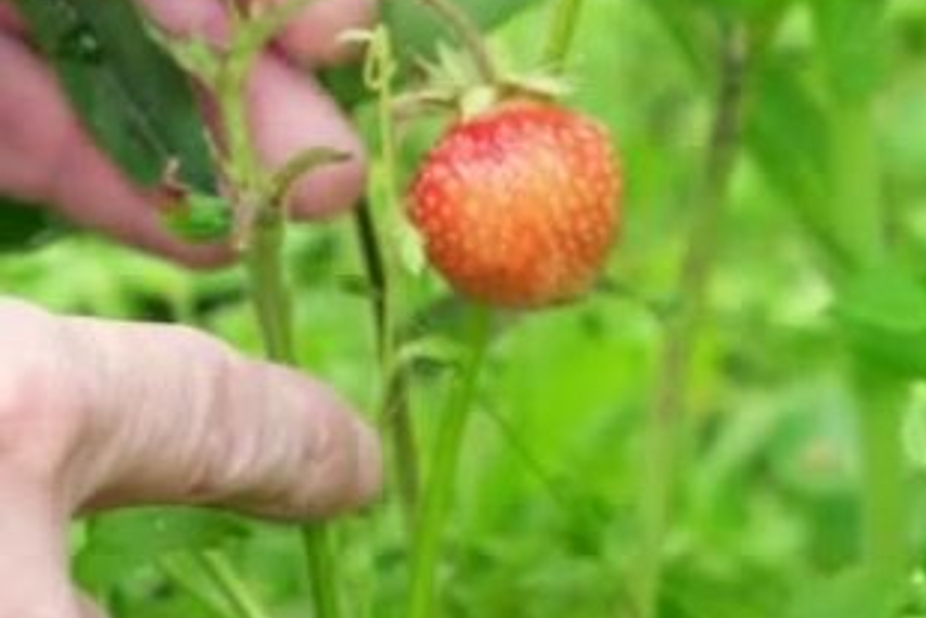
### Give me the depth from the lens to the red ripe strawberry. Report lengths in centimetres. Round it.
66

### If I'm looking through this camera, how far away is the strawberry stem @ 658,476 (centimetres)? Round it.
79

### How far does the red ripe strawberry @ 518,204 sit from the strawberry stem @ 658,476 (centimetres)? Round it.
14

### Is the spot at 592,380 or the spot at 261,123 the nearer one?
spot at 261,123

